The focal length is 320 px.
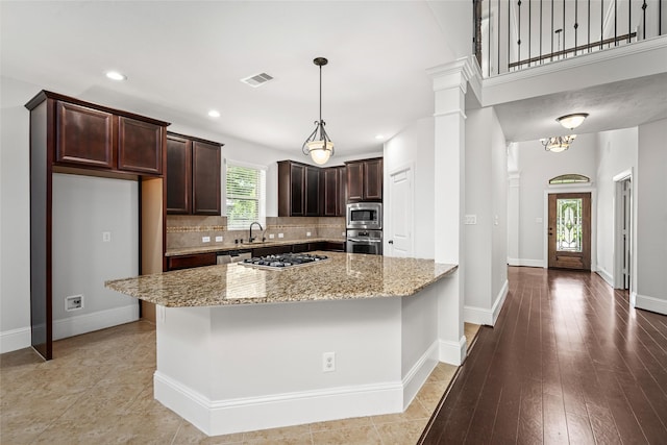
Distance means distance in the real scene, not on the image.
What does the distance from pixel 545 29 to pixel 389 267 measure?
231 inches

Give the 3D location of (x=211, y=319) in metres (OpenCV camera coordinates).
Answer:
(-0.70, 0.55, 1.83)

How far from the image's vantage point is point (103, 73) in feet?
9.72

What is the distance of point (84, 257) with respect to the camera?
11.8 ft

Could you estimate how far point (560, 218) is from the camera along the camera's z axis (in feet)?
26.3

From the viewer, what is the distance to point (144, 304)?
13.4ft

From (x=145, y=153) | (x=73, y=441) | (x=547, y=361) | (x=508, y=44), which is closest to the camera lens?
(x=73, y=441)

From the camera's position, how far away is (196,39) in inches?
95.6

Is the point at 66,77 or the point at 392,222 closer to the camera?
the point at 66,77

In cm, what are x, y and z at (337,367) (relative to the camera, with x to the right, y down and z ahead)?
(2, 91, 201)

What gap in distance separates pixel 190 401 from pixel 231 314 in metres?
0.65

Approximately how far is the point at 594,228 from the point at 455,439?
7.99 meters

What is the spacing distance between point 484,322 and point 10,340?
16.1 ft

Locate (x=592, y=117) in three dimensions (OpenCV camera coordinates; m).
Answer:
(3.24, -1.32, 4.00)

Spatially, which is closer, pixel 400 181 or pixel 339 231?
pixel 400 181

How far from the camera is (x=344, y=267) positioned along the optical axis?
8.64 ft

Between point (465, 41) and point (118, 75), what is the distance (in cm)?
323

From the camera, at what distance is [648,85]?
10.2 feet

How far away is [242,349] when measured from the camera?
188 centimetres

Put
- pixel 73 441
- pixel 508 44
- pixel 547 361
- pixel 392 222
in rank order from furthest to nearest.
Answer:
pixel 392 222 → pixel 508 44 → pixel 547 361 → pixel 73 441

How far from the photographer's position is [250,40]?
244cm

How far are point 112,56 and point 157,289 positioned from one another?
2.13 metres

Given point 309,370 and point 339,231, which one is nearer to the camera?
point 309,370
